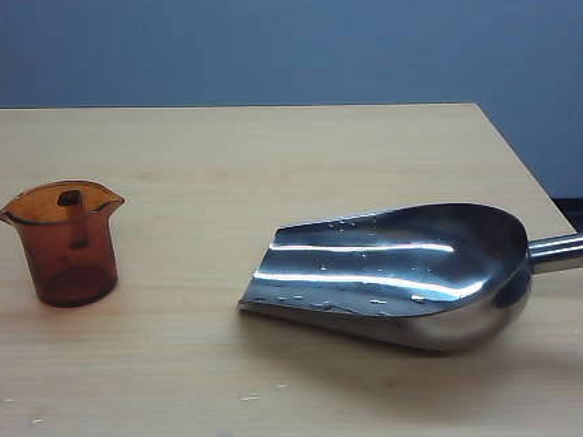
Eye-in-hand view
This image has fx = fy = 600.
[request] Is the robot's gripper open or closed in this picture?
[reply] Can't tell; no gripper is visible.
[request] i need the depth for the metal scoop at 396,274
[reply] 37cm
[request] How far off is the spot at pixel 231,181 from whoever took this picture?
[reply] 54cm
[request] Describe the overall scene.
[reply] A light wood-coloured table stands in front of a plain blue-grey background. A small see-through amber-brown cup with pouring spouts is on the left, and a shiny metal scoop lies on the right with its handle running out of the frame.
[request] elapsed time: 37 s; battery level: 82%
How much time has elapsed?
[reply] The elapsed time is 37 seconds.
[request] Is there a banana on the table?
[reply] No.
